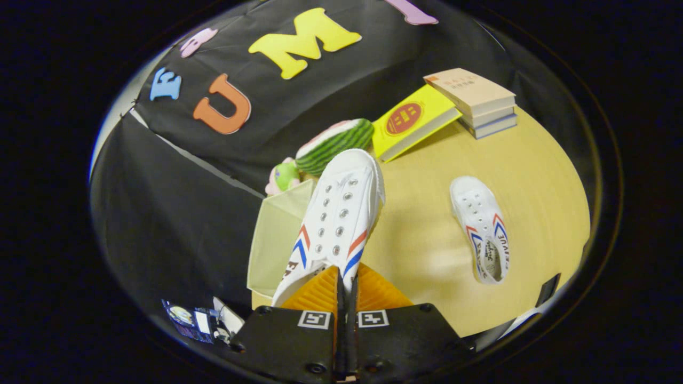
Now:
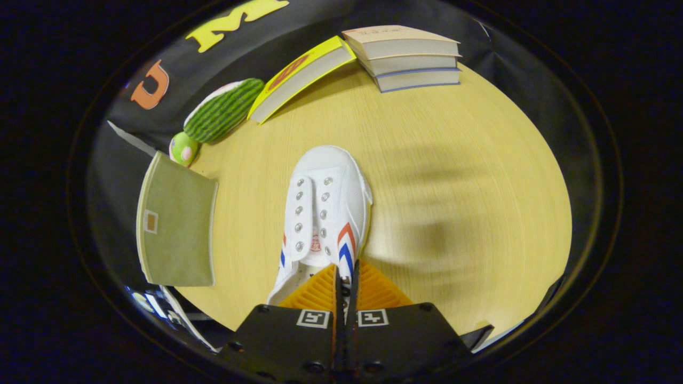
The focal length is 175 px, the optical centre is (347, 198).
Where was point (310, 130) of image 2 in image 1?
[442, 168]
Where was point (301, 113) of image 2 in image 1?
[426, 154]
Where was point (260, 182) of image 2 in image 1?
[413, 206]
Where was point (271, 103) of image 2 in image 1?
[401, 145]
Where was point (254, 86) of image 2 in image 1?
[369, 126]
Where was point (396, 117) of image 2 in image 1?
[492, 158]
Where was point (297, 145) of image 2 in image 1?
[437, 179]
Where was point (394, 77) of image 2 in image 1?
[483, 128]
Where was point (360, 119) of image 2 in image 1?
[473, 160]
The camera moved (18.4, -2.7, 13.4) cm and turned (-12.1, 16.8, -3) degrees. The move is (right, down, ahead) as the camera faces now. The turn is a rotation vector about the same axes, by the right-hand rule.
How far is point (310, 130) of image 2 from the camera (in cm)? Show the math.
Same point in image 1: (442, 168)
Lens distortion: too large to triangulate
Depth ≈ 27.0 cm
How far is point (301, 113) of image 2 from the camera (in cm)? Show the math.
Same point in image 1: (426, 154)
Lens distortion: too large to triangulate
Depth ≈ 29.7 cm
